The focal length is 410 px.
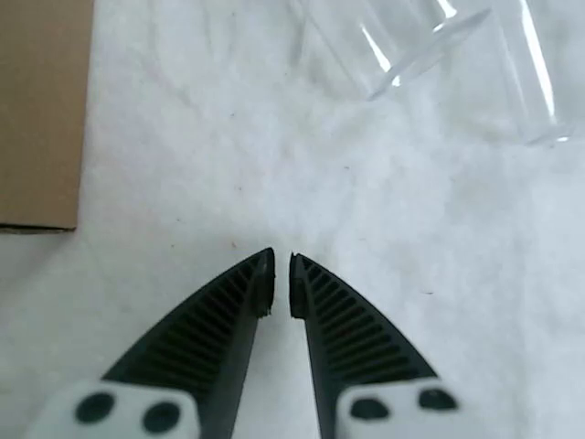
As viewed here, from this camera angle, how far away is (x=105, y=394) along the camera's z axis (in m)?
0.076

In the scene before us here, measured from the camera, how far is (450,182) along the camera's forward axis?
18.7cm

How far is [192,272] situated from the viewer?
0.170 m

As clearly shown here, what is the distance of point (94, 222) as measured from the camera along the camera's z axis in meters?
0.169

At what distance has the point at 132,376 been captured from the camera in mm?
86

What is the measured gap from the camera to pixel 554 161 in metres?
0.189

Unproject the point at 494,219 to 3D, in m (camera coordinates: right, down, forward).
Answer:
(0.087, 0.000, 0.185)

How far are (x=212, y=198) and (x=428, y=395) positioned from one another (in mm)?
122

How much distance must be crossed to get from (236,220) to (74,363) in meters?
0.084

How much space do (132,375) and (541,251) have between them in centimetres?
17.5

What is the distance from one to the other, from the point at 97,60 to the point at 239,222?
0.093m

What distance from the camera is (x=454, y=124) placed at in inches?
7.51

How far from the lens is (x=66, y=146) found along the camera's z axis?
15.4cm

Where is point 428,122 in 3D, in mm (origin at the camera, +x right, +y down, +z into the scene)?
(59, -45, 190)

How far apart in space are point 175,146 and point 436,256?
0.123m

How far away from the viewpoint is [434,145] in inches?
7.44

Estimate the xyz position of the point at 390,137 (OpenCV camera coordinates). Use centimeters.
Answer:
(4.2, -3.7, 18.8)

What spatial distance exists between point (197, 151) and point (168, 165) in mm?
13
